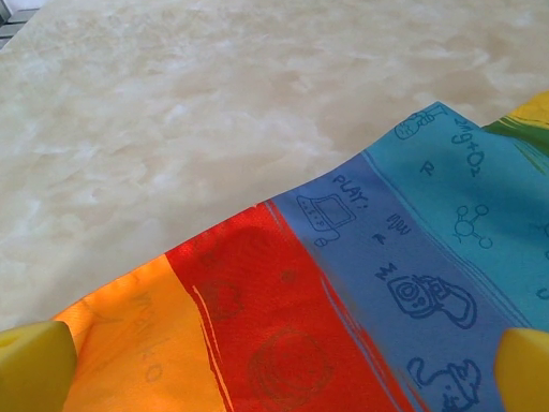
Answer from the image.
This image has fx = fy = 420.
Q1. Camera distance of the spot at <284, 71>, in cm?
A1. The depth is 28.4 cm.

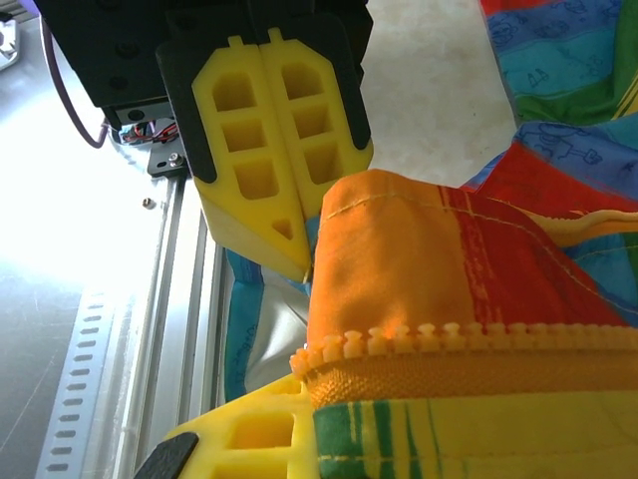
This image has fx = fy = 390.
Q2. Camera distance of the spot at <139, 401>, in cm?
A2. The depth is 28.8 cm.

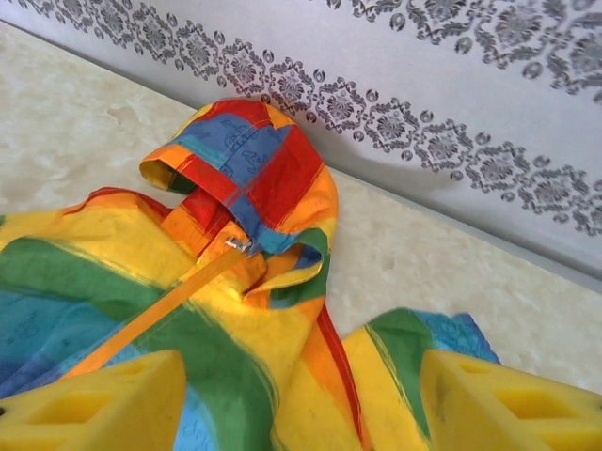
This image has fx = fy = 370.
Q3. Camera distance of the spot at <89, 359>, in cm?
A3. The depth is 28.0 cm.

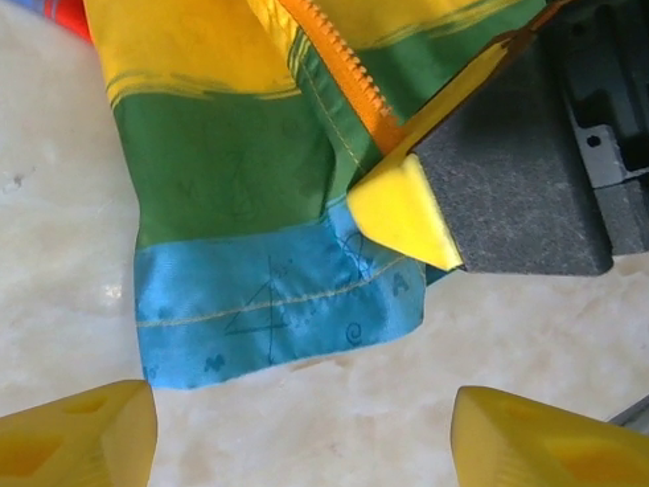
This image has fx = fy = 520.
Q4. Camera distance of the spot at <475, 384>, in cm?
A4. The depth is 24.7 cm.

